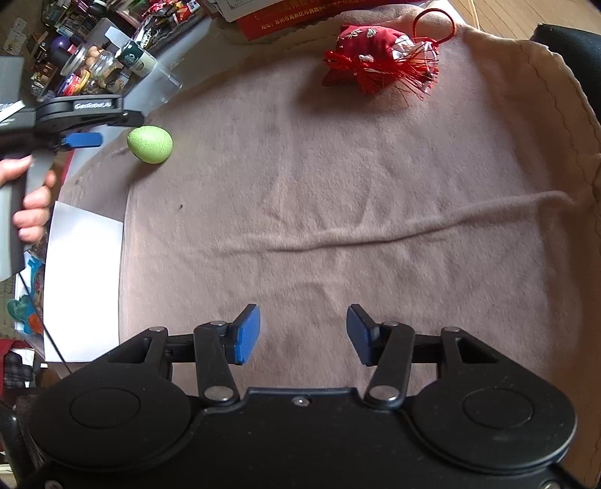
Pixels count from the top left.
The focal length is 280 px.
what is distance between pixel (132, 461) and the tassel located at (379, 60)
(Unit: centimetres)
roughly 25.3 centimetres
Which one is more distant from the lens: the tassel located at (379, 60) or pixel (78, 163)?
pixel (78, 163)
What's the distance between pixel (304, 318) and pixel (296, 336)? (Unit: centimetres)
roughly 1.5 centimetres
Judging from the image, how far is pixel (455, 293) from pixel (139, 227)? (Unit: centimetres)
roughly 34.3 centimetres
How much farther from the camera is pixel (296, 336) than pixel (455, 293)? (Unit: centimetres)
roughly 3.8 centimetres
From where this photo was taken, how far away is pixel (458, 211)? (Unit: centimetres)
roughly 17.0 centimetres
